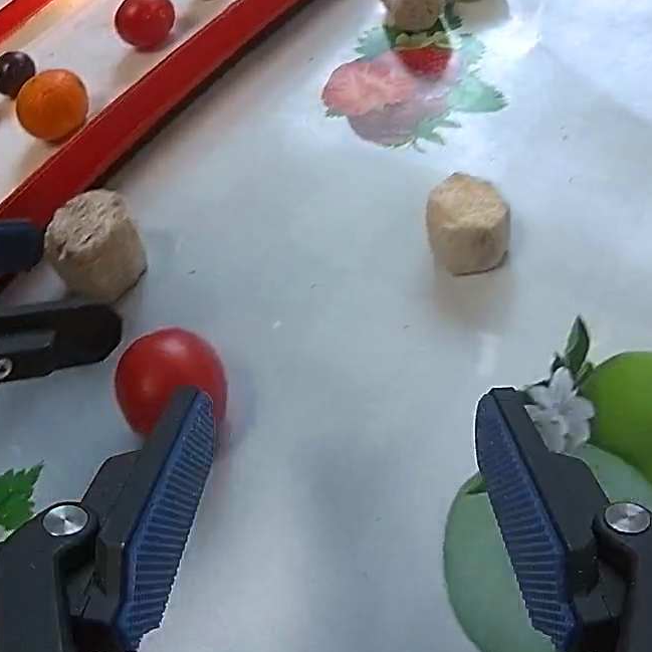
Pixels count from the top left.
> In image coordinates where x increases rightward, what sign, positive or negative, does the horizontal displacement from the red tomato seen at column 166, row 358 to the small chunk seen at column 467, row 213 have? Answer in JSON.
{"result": "positive"}
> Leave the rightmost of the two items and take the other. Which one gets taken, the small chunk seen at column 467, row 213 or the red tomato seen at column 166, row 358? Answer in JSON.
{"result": "the red tomato"}
